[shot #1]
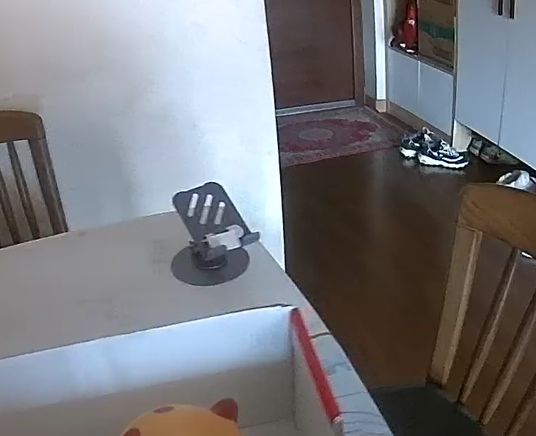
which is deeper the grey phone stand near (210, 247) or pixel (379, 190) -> pixel (379, 190)
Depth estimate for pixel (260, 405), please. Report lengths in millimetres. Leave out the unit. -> 374
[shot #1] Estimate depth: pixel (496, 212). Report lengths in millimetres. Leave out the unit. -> 666
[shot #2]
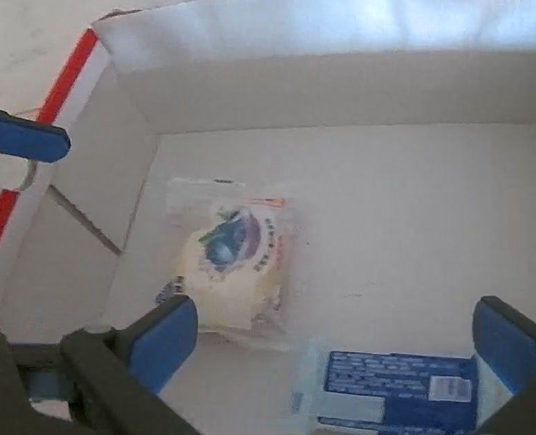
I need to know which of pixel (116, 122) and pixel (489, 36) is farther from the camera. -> pixel (116, 122)
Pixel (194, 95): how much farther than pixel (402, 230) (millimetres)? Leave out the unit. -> 50
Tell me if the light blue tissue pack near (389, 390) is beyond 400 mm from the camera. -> No.
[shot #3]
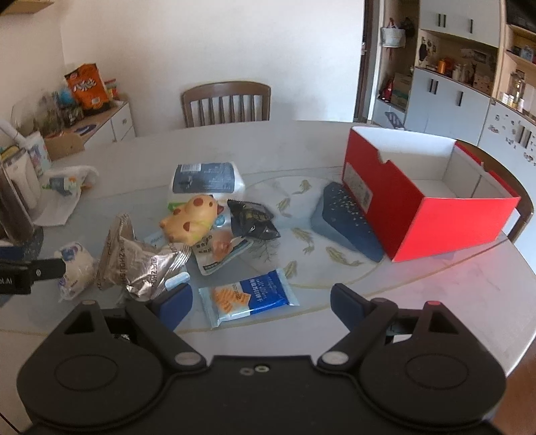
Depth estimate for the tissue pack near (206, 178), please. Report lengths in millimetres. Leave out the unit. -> 349
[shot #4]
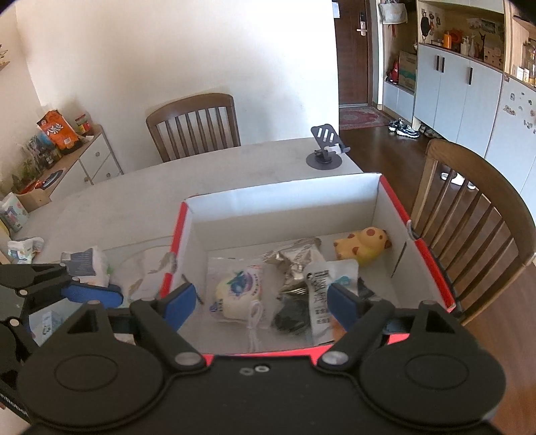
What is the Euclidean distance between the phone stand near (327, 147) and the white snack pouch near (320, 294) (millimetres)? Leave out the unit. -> 330
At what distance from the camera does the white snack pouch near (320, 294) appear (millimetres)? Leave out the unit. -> 275
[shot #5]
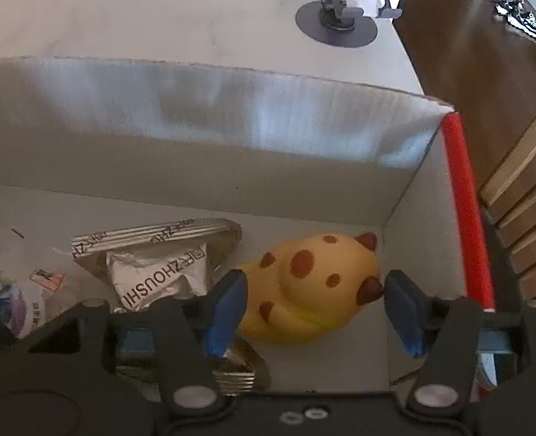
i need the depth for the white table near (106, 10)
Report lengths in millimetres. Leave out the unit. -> 355
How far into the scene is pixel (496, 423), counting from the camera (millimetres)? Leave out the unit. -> 45
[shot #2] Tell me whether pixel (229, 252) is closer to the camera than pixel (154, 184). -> Yes.
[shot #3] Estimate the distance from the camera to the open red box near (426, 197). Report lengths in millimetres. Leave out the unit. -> 225
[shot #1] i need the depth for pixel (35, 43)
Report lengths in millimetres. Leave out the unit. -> 1105
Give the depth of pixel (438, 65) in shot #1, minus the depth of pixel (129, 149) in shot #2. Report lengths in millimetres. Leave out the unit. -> 2204
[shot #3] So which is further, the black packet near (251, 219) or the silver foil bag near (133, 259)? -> black packet
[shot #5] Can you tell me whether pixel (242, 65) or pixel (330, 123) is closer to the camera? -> pixel (330, 123)
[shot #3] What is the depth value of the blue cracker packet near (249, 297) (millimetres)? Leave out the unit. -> 250
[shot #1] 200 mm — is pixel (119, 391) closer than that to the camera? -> No.
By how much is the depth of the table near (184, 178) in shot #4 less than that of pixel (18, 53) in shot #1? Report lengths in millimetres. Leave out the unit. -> 523
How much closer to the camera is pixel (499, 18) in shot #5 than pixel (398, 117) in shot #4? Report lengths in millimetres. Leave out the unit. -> 457
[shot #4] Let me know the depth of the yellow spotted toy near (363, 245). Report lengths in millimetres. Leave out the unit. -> 304
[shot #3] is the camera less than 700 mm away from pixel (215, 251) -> Yes.
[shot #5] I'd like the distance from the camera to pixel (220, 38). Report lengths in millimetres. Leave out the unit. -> 341
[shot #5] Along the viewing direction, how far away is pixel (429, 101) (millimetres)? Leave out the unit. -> 160
